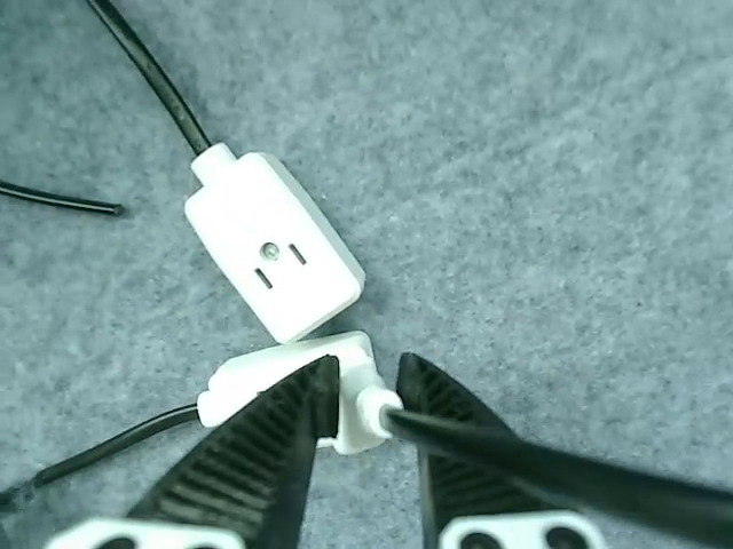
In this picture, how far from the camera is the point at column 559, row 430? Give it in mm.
That's 172 millimetres.
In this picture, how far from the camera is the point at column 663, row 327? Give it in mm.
That's 163 millimetres.
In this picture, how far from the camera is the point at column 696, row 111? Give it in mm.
That's 147 millimetres.
